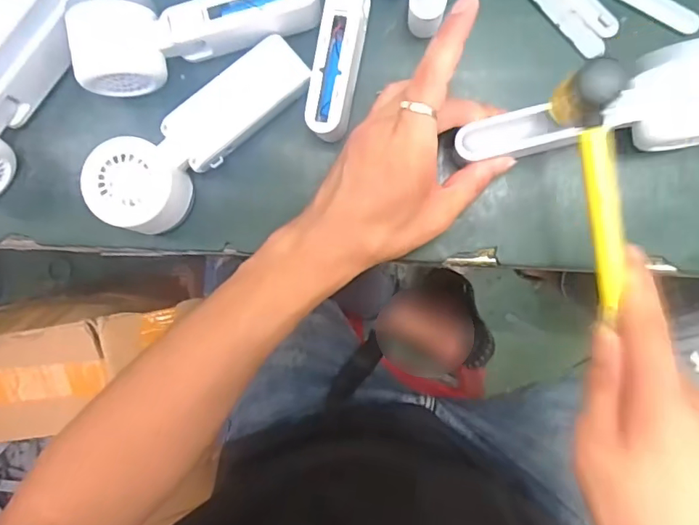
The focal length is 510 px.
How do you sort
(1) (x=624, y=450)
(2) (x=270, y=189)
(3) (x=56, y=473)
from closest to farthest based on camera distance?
(1) (x=624, y=450) < (3) (x=56, y=473) < (2) (x=270, y=189)

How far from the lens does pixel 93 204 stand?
0.321 m

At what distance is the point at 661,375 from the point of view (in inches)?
9.88

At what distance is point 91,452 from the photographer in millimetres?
289

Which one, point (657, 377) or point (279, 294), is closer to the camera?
point (657, 377)

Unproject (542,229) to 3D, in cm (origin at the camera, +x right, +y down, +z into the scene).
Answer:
(12.9, -2.2, 34.5)

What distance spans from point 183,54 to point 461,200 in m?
0.216

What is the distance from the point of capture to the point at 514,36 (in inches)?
14.14

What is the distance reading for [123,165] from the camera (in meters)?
0.322

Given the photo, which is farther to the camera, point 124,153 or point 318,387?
point 318,387

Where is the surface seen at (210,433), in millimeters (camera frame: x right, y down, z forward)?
(-88, 108, 322)

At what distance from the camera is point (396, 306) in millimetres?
852

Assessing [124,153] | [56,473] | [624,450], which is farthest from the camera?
[124,153]

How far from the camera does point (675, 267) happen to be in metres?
0.345

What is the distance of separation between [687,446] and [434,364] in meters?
0.643

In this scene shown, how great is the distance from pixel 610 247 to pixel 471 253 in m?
0.097

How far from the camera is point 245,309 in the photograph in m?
0.316

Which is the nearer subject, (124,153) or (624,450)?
(624,450)

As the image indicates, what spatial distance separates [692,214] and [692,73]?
0.305ft

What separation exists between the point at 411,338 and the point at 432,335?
0.036m

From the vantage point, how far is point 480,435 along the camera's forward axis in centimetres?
50.9

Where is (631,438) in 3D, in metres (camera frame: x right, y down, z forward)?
(0.134, 0.084, 0.247)

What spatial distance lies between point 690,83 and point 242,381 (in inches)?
12.76
